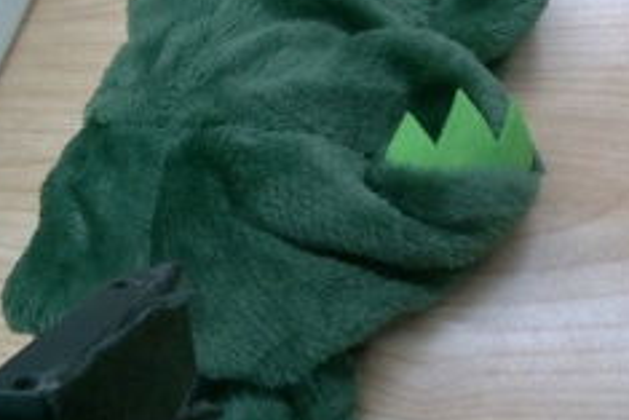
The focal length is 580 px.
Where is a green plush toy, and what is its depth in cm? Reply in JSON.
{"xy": [298, 156], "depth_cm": 16.1}
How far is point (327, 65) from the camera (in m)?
0.173
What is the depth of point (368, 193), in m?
0.159
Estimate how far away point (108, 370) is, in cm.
6.8
